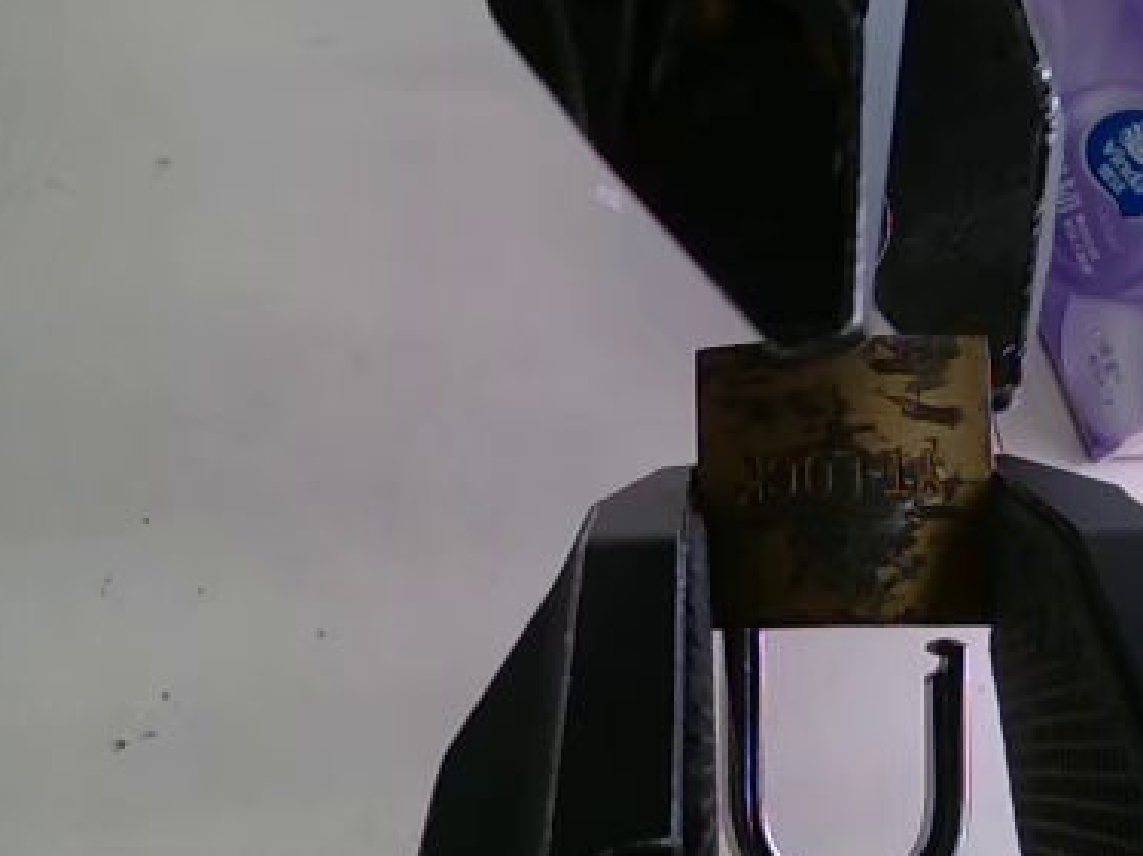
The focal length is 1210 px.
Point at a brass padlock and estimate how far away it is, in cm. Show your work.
Pixel: (845, 464)
Edge pixels: (699, 484), (989, 478)
Apparent size = √((989 - 699)² + (484 - 478)²) = 290 px
Actual size ≈ 2.3 cm
Distance from the camera = focal length × actual size / apparent size = 1210 × 2.3 / 290 = 9.6 cm
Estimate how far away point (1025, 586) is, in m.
0.08
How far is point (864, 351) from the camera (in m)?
0.09
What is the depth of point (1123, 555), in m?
0.07
